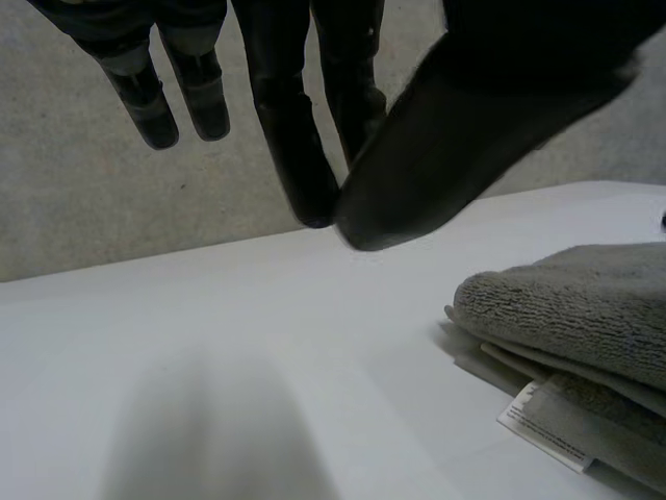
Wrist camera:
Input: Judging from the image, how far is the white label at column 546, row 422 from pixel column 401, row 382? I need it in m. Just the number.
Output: 0.089
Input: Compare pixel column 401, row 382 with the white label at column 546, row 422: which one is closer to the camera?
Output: white label at column 546, row 422
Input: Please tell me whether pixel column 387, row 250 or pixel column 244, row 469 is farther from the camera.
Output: pixel column 387, row 250
